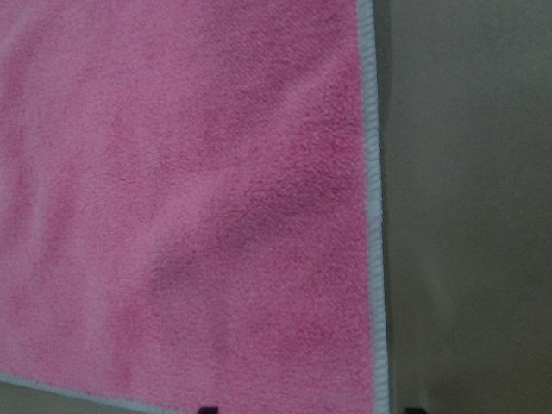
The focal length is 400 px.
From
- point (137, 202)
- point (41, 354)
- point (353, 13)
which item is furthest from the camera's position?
point (41, 354)

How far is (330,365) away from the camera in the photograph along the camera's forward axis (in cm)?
16.1

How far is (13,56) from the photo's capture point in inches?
9.24

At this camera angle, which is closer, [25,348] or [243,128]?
[243,128]

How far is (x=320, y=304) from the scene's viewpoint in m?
0.162

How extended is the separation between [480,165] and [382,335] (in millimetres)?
74

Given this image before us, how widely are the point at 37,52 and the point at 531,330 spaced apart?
275 millimetres

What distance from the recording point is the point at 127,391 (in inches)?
7.91

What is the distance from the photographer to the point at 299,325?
0.165 metres

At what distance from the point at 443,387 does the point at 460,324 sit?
0.025 metres

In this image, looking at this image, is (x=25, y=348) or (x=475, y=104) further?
(x=25, y=348)

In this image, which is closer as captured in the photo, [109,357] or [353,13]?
[353,13]

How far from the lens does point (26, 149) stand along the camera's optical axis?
23.0cm

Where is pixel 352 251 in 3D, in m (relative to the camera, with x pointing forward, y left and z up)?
(0.157, -0.030, -0.018)

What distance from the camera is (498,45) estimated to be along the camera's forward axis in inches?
5.52

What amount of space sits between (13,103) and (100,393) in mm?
173

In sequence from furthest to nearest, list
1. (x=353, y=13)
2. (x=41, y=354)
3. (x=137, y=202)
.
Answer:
(x=41, y=354) → (x=137, y=202) → (x=353, y=13)

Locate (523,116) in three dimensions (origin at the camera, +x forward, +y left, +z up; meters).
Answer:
(0.137, -0.085, 0.031)

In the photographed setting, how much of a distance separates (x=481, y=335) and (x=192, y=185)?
13.2cm

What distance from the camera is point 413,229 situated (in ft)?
0.497

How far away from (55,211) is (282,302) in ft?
0.459

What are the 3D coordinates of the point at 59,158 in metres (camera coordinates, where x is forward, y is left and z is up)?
(0.219, 0.120, 0.026)

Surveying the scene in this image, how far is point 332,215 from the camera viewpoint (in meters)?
0.160
